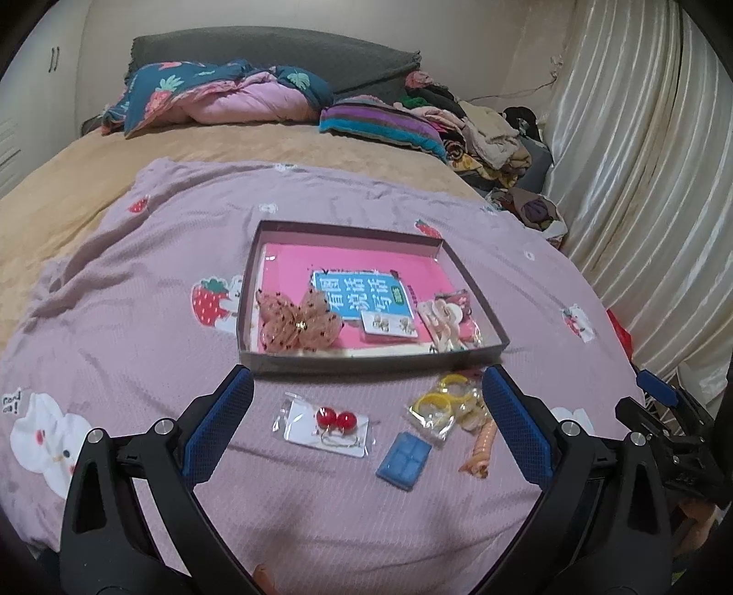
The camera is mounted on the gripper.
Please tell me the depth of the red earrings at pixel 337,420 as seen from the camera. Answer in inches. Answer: 8.6in or so.
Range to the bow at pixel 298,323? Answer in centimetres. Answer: About 26.8cm from the camera.
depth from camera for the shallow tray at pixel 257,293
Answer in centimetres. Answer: 29.1cm.
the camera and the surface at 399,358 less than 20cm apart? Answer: no
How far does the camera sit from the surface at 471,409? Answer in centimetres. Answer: It's 25.5cm away.
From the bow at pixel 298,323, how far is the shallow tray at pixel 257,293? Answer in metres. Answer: approx 0.064m
